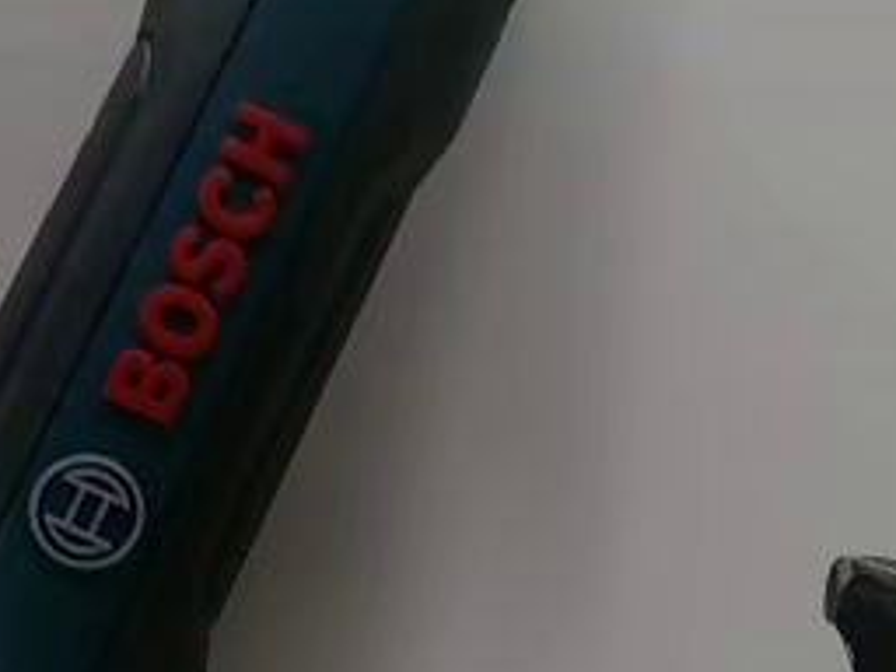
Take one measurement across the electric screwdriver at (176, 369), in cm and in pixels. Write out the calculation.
True size: about 3.5 cm
Opposite edges: (11, 294), (304, 428)
Size in the image = sqrt((304 - 11)^2 + (428 - 294)^2) = 322 px
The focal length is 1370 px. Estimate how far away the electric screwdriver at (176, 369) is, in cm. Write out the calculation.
Depth = focal length * true size / size in the image = 1370 * 3.5 / 322 = 14.9 cm
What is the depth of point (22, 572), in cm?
13.4
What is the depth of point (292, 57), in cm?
14.2
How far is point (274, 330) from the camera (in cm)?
14.5
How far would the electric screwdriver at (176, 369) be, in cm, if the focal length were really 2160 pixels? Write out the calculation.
Depth = focal length * true size / size in the image = 2160 * 3.5 / 322 = 23.5 cm
